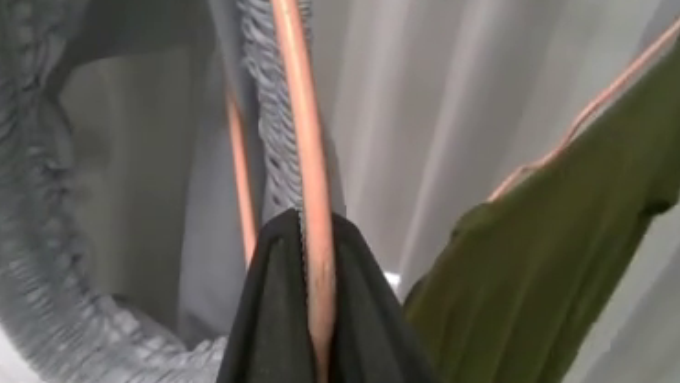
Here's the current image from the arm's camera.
I'd like the distance from the camera to the point at 402,273. In inches, please. Digits only.
58.2
Which of these is closer to the viewer: the point at 558,35 or the point at 350,99?
point at 558,35
Estimate the camera's range to the point at 453,99. In inches, please. Digits only.
47.0
